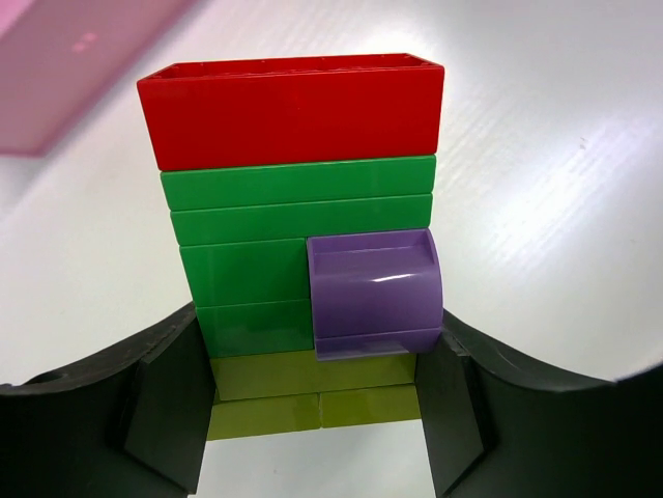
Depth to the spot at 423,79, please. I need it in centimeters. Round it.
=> about 9 cm
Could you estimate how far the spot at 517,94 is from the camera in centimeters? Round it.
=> about 22 cm
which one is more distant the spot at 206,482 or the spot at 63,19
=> the spot at 206,482
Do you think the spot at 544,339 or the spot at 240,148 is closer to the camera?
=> the spot at 240,148
